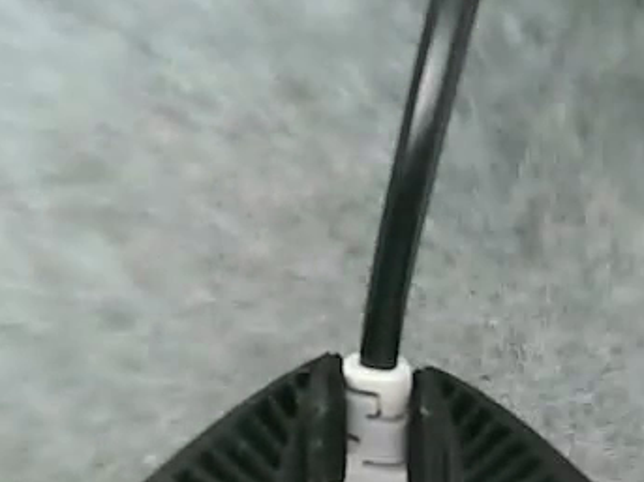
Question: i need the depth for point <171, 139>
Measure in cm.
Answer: 17.2 centimeters.

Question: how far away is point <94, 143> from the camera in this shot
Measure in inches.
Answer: 6.9 inches.

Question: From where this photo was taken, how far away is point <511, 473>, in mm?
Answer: 102 millimeters.

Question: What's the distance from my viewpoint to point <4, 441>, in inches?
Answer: 7.9 inches.

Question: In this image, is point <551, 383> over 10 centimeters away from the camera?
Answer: Yes.

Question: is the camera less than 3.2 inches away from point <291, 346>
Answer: No.

